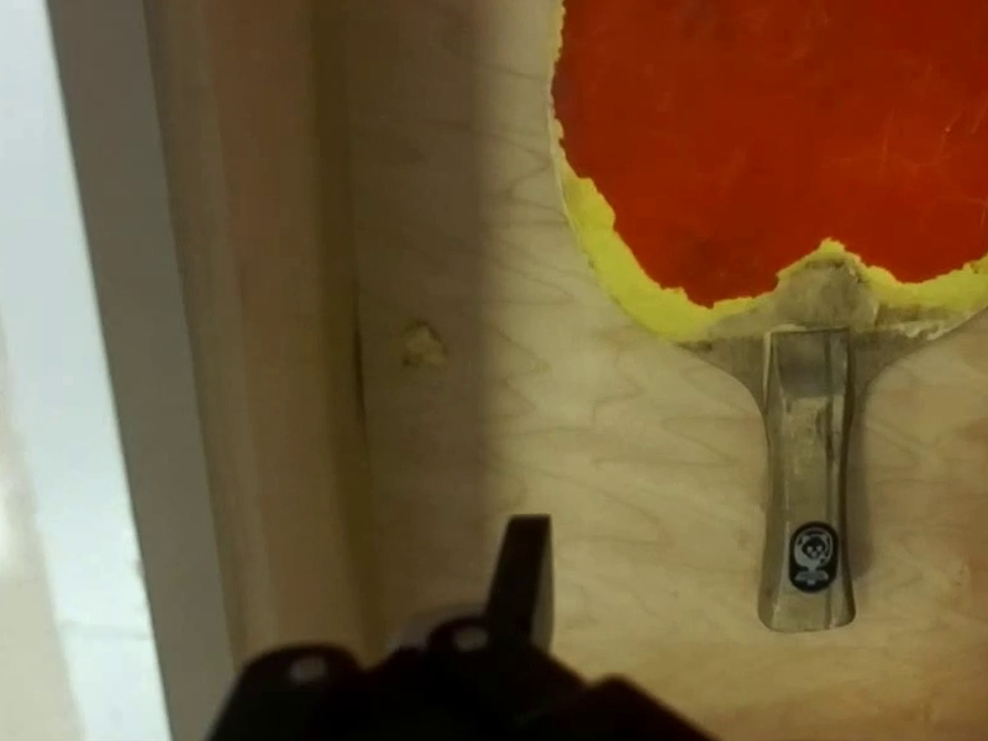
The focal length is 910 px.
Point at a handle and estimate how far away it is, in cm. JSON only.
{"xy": [808, 483], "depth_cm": 28.7}
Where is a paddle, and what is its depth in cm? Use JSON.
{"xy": [810, 297], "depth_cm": 26.8}
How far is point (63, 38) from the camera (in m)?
0.14
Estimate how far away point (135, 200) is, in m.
0.15
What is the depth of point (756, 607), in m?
0.32
